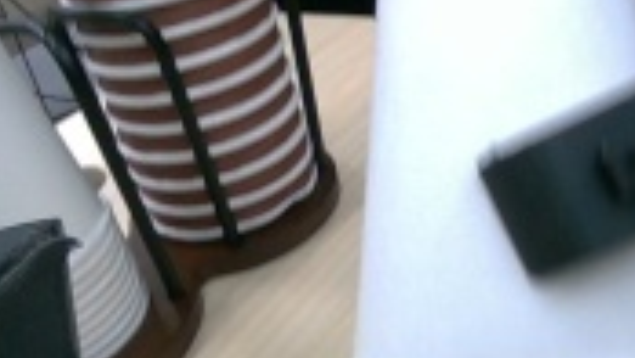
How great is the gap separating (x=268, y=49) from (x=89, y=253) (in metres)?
0.113

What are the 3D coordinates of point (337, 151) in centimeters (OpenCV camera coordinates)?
(1.2, -1.5, 43.9)

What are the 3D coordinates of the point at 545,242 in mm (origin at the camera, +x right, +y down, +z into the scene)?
(39, 11, 132)

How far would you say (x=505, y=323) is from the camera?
0.465 feet

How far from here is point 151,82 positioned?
0.330 metres

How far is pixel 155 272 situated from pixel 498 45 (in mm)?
245

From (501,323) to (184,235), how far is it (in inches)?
9.75

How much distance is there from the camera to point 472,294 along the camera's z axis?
0.145m

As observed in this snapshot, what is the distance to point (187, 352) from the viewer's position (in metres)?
0.330

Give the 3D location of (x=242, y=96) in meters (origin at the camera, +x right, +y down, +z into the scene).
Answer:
(-0.031, -0.035, 0.340)

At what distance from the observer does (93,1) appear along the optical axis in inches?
12.59

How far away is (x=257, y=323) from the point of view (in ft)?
1.101

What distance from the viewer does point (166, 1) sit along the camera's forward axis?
31.2cm

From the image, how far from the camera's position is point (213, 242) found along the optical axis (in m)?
0.369

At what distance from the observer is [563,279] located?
138mm

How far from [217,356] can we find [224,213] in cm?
6.4

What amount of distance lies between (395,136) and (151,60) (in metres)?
0.187
